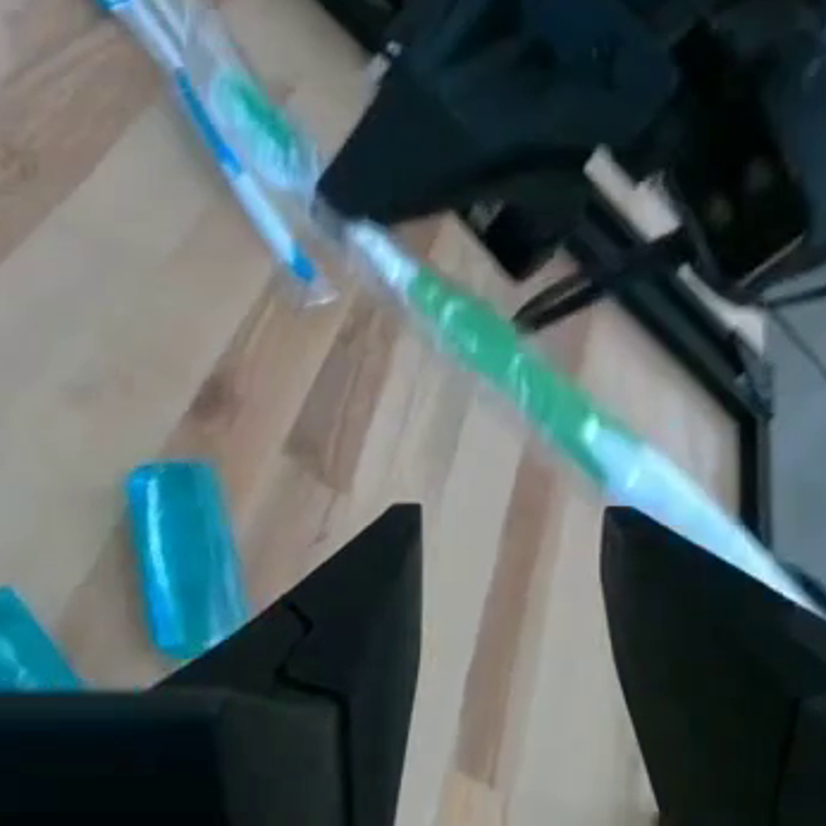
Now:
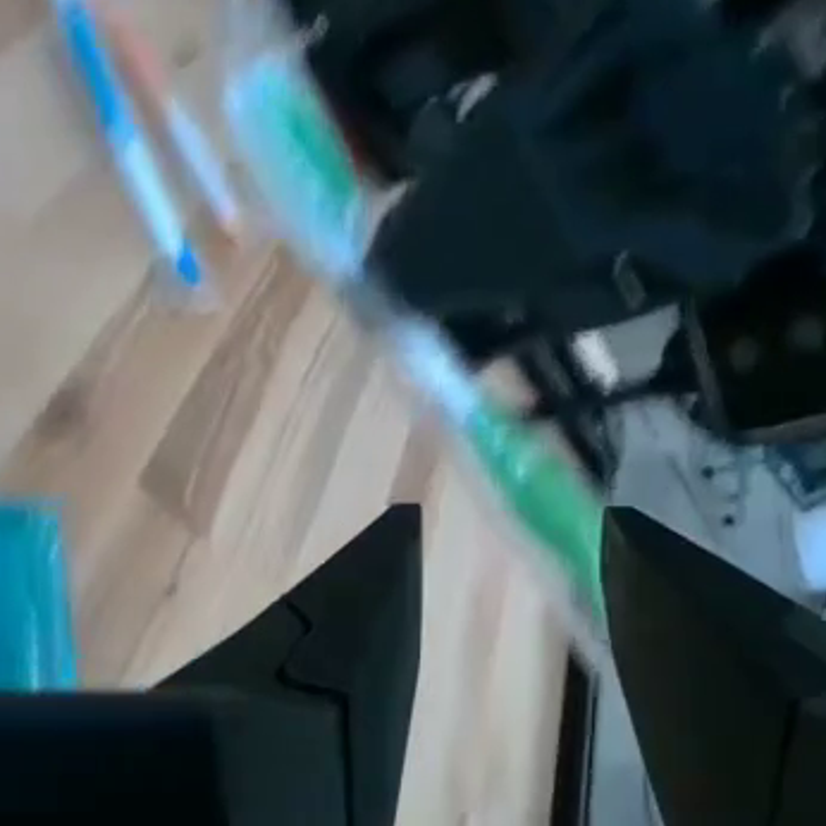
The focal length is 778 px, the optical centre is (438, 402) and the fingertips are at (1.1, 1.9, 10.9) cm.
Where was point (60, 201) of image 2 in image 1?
[195, 231]
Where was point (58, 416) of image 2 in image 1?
[210, 400]
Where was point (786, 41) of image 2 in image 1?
out of view
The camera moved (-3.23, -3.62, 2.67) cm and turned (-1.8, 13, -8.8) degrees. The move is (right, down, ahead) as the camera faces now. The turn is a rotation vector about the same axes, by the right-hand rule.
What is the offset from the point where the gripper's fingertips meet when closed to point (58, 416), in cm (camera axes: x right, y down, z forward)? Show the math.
Match in image 1: (210, 400)
Lens distortion: small
With the camera's turn undone = (210, 400) rotated by (1.8, -13, 8.8) degrees = (6, 321)
Shift in y = 321 - 416 = -95 px
Pixels from centre = 321 - 402 = -81 px
Depth = (focal length * move down - pixels from centre * move ahead) / shift = (778 * (-3.62) - (-81) * 2.67) / (-95) = (-2816.36 - (-216.27)) / (-95) = -2600.09 / (-95) = 27.4 cm
Right of the camera = (x - centre x) * depth / focal length = (58 - 438) * 27.4 / 778 = -13.4 cm
Down from the camera = (y - centre y) * depth / focal length = (416 - 402) * 27.4 / 778 = 0.5 cm
From the fingertips = (right, down, depth) - fingertips = (-13.4, 0.5, 27.4) - (1.1, 1.9, 10.9) = (-14.5, -1.4, 16.5) cm
Between the fingers? no
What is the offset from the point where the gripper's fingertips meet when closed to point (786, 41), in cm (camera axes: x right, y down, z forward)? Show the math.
Match in image 1: out of view, so can't triangulate
Estimated depth: about 13.7 cm
Right of the camera = (x - centre x) * depth / focal length = (786 - 438) * 13.7 / 778 = 6.1 cm
Down from the camera = (y - centre y) * depth / focal length = (41 - 402) * 13.7 / 778 = -6.4 cm
From the fingertips = (right, down, depth) - fingertips = (6.1, -6.4, 13.7) - (1.1, 1.9, 10.9) = (5.0, -8.3, 2.8) cm
Between the fingers? no
